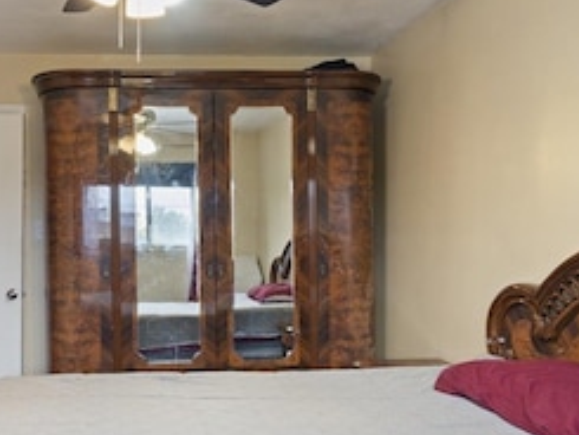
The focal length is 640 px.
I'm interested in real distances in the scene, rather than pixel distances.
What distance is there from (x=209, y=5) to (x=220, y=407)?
6.68 ft

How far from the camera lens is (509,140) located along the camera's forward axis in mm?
2805

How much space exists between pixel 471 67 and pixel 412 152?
69 centimetres

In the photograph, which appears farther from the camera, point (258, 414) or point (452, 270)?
point (452, 270)

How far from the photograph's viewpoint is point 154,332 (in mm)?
3416

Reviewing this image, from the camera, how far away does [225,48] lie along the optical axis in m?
3.92

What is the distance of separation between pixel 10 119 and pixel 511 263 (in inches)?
113

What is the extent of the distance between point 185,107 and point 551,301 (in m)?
2.00

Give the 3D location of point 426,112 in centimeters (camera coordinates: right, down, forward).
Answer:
(66, -53, 352)

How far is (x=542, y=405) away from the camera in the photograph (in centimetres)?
184

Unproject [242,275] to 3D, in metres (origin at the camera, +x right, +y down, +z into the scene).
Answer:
(-0.29, 0.33, 3.59)

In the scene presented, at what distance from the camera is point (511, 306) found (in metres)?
2.68

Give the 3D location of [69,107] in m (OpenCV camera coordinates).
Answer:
(-1.19, -0.58, 3.30)

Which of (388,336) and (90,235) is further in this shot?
(388,336)

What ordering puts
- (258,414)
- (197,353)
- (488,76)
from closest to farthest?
(258,414)
(488,76)
(197,353)

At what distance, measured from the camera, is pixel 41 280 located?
3.83 meters

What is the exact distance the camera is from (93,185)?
3.30 metres

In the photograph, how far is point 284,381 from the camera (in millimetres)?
2292

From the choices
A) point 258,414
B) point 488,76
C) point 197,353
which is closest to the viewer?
point 258,414

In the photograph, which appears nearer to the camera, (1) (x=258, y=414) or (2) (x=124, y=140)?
(1) (x=258, y=414)

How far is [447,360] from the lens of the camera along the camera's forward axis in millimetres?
3267

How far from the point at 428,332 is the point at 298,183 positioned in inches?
40.2

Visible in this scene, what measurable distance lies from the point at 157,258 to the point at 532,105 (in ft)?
6.26
